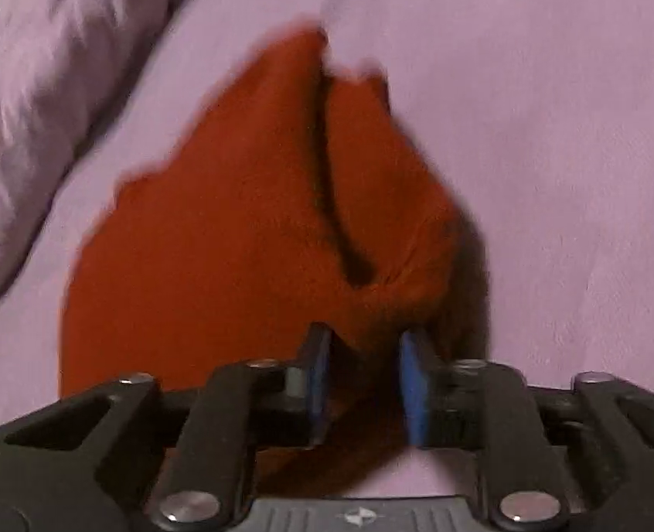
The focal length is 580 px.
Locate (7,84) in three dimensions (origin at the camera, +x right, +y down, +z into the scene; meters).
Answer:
(-0.488, -0.258, 0.745)

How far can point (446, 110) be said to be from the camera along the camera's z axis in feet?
0.78

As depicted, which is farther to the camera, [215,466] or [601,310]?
[601,310]

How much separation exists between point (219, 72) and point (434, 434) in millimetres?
435

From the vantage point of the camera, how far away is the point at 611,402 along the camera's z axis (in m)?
0.08

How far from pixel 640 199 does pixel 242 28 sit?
1.315 feet

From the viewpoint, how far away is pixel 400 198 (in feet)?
0.67

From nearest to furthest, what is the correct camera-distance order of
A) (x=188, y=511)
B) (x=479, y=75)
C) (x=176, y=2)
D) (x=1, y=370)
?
(x=188, y=511) < (x=479, y=75) < (x=176, y=2) < (x=1, y=370)

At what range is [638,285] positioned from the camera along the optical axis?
0.15m

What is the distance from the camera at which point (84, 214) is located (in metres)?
0.64

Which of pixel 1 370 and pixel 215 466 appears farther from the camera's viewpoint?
pixel 1 370

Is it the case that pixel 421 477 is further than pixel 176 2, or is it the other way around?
pixel 176 2

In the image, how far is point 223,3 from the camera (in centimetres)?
53.9

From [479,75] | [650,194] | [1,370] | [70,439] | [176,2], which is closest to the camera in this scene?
[70,439]

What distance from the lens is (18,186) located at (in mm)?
739

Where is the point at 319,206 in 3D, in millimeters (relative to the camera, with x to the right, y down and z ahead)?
(-3, -23, 221)

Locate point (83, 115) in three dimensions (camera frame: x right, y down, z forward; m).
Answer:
(-0.326, -0.192, 0.701)

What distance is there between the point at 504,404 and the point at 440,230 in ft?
0.35

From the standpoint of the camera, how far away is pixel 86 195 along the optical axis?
660mm

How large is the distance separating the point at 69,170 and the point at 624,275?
77.3 centimetres

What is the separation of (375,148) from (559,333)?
4.19 inches

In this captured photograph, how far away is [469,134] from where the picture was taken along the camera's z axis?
222 millimetres
